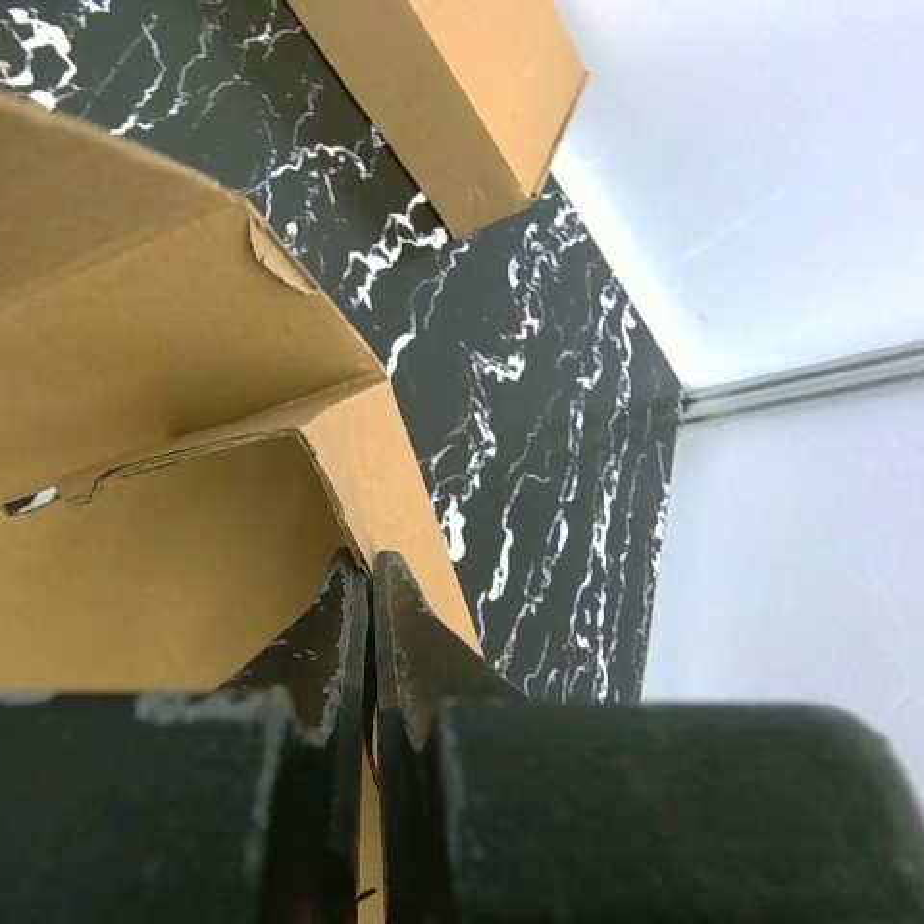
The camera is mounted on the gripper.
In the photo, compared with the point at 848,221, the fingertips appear lower.
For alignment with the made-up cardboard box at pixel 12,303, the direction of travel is left.
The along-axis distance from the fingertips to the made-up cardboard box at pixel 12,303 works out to 0.05 metres.
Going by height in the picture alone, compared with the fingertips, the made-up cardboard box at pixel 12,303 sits higher.
